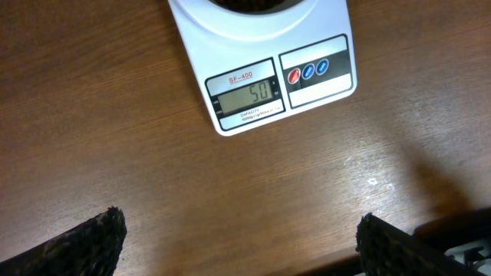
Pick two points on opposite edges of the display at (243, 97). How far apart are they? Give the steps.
True size ~ 5.1 cm
Edge pixels: (221, 105), (270, 88)
Size in pixels = sqrt((270 - 221)**2 + (105 - 88)**2) = 52 px
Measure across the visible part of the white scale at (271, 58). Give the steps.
True size ~ 15.1 cm
Edge pixels: (194, 70), (348, 18)
Size in pixels = sqrt((348 - 194)**2 + (70 - 18)**2) = 163 px
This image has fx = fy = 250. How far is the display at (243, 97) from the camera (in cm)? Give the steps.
Depth = focal length * true size / size in pixels = 250 * 5.1 / 52 = 24.5 cm
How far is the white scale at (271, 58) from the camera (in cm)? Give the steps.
Depth = focal length * true size / size in pixels = 250 * 15.1 / 163 = 23.2 cm
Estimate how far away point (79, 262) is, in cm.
7.1
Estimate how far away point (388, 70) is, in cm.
27.0
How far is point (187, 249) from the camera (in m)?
0.30
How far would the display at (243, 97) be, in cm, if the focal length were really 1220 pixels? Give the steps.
Depth = focal length * true size / size in pixels = 1220 * 5.1 / 52 = 119.7 cm
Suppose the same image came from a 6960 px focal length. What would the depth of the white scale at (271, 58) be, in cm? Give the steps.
Depth = focal length * true size / size in pixels = 6960 * 15.1 / 163 = 644.8 cm
